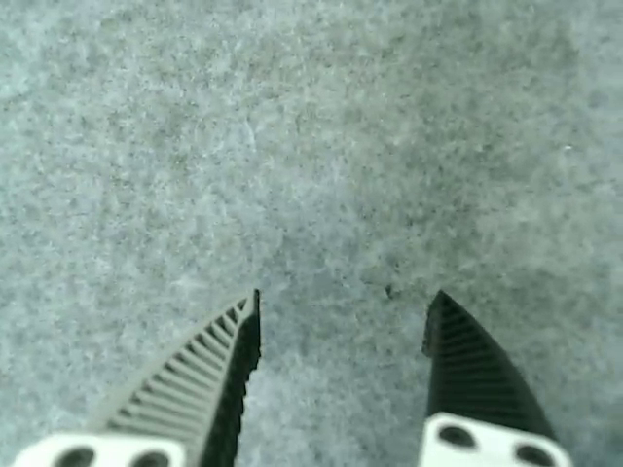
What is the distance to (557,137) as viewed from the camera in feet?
0.475

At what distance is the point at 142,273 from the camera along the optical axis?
5.72 inches

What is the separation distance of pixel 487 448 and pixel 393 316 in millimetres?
73

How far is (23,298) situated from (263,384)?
0.276 ft

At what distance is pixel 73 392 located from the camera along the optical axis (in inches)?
5.67

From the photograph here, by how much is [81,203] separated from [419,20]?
128 millimetres

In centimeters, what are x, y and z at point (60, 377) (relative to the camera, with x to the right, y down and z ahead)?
(-8.2, 4.7, 14.4)

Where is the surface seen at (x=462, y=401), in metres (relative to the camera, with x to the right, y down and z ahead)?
(0.029, 0.032, 0.083)

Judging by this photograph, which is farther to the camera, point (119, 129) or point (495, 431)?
point (119, 129)

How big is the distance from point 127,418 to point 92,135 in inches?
4.05

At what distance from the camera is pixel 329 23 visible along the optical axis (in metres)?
0.149

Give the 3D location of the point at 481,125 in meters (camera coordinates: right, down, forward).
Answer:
(0.056, -0.036, 0.146)

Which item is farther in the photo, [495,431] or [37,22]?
[37,22]

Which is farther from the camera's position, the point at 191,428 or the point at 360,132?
the point at 360,132

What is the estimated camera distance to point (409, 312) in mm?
143

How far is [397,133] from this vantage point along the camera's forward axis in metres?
0.146

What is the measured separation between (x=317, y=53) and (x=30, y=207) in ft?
0.356

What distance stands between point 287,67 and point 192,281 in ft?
0.256

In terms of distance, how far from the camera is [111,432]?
74 millimetres

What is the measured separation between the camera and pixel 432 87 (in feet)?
0.481

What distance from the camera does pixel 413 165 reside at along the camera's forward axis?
0.145 m
